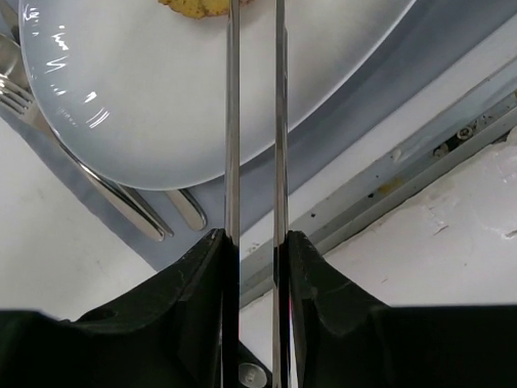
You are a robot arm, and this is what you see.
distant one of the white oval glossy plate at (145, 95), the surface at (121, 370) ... the white oval glossy plate at (145, 95)
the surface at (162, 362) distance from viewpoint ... 64 mm
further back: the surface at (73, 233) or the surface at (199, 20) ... the surface at (73, 233)
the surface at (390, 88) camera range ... 232 mm
